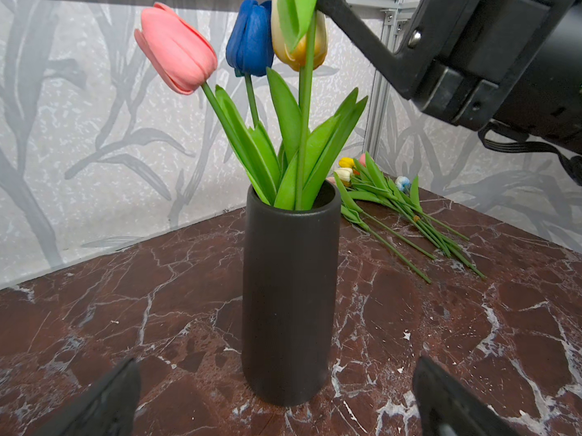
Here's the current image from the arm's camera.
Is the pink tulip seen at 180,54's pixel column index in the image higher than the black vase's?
No
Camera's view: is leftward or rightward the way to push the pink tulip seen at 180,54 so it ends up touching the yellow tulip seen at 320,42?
Rightward
